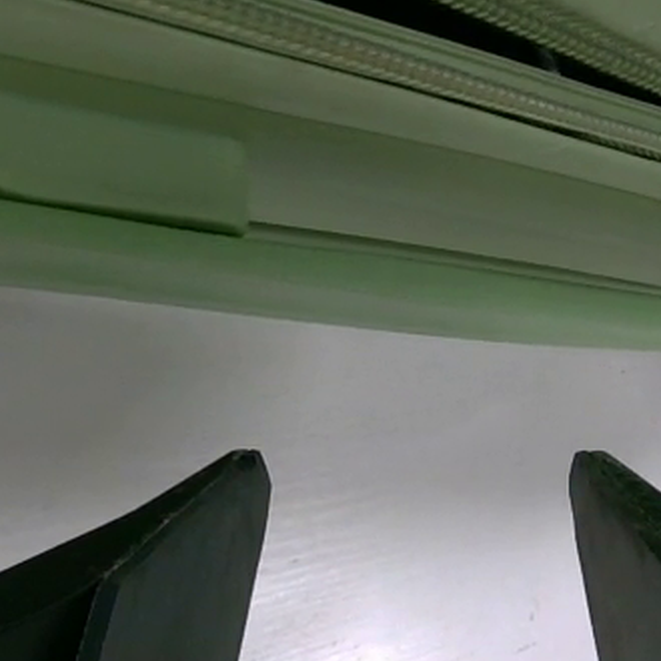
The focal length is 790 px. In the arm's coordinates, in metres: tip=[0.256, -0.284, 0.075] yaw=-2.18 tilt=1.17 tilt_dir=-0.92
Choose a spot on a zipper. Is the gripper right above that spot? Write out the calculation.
Zipper: at (237, 17)
Going straight down, the gripper lands at: (266, 482)
Error right in the picture ≈ -0.054 m
Error up in the picture ≈ 0.048 m
Picture right, in the arm's axes = (cos(yaw), sin(yaw)) = (cos(-2.18), sin(-2.18)) = (-0.572, -0.820)
Picture up, in the arm's axes = (-sin(yaw), cos(yaw)) = (0.820, -0.572)
Move = error right · picture right + error up · picture up = -0.054 · (-0.572, -0.820) + 0.048 · (0.820, -0.572) = (0.070, 0.017) m
Target = tip + move = (0.256, -0.284) + (0.070, 0.017) = (0.326, -0.267) m
Distance to move = √(0.070² + 0.017²) = 0.072 m
Lined up (within 0.02 m)? 0.072 ≥ 0.02, so no
